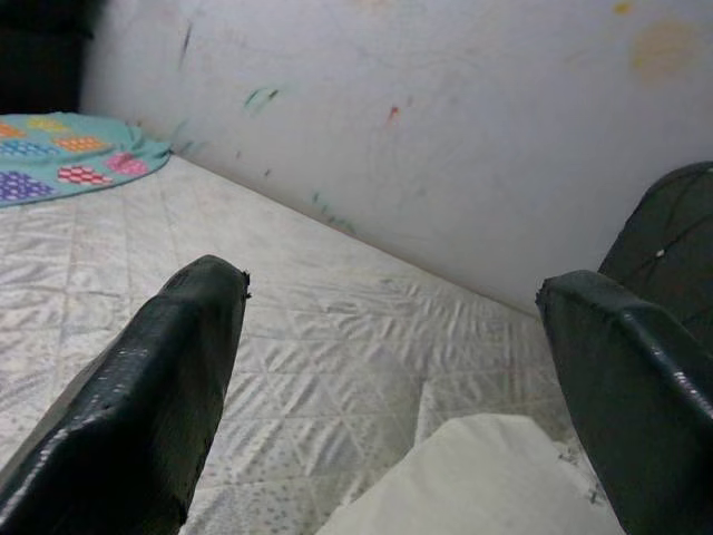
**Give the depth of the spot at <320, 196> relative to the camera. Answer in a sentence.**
From the lens, the spot at <320, 196> is about 53.8 in away.

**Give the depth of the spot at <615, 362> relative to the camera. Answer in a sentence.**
From the lens, the spot at <615, 362> is about 2.9 in away.

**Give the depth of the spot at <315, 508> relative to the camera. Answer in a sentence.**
From the lens, the spot at <315, 508> is about 20.8 in away.

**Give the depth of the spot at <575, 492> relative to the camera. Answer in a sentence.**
From the lens, the spot at <575, 492> is about 18.9 in away.

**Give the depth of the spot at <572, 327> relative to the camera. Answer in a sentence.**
From the lens, the spot at <572, 327> is about 3.5 in away.

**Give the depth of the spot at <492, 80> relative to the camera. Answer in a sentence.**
From the lens, the spot at <492, 80> is about 44.5 in away.

